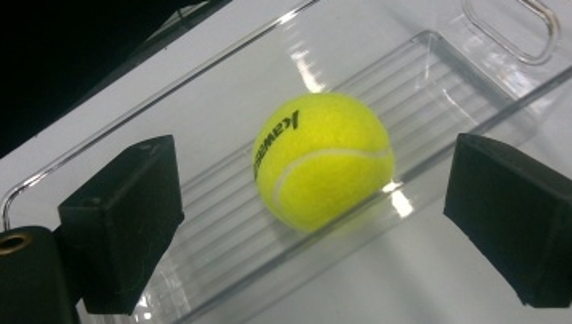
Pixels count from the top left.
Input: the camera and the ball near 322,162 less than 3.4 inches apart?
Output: no
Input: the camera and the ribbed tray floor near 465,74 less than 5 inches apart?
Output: no
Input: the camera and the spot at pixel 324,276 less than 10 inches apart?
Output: yes
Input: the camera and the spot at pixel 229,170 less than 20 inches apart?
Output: yes
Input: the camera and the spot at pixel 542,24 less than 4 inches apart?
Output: no
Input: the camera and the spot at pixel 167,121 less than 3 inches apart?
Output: no
